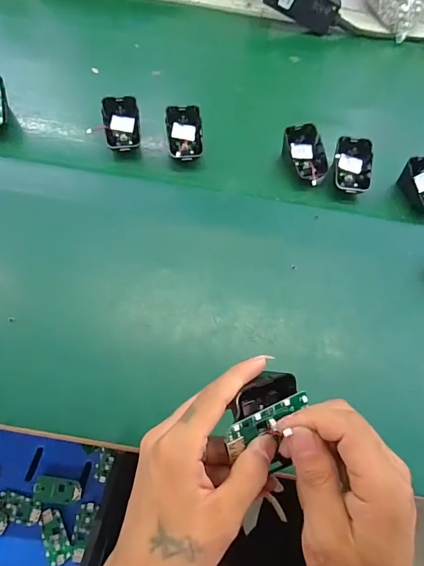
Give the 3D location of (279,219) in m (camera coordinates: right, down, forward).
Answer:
(0.079, -0.074, 0.473)

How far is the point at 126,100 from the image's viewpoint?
0.50 m

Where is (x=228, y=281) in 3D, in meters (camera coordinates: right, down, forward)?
(0.018, -0.001, 0.428)

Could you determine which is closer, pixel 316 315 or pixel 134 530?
pixel 134 530

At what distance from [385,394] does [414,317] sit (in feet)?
0.29

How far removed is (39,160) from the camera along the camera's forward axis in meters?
0.49

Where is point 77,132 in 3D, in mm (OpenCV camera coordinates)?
(-174, -193, 520)

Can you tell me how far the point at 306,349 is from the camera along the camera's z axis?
0.40 metres

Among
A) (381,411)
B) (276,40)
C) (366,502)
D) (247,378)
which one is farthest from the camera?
(276,40)

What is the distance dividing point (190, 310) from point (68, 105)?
35.2 centimetres

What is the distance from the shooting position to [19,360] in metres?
0.38

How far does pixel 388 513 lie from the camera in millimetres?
197

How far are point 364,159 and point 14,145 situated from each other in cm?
44.0

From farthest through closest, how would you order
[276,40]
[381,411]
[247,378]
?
[276,40]
[381,411]
[247,378]

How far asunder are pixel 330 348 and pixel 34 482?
0.43 m

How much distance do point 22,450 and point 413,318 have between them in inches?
20.74

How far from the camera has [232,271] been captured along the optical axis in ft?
1.43

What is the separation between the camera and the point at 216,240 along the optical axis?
452mm

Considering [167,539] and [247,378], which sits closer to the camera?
[167,539]

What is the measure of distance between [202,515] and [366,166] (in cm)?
44.0

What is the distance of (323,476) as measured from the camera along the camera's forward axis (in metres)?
0.22

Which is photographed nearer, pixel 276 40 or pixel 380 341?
pixel 380 341

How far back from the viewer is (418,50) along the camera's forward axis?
748 millimetres
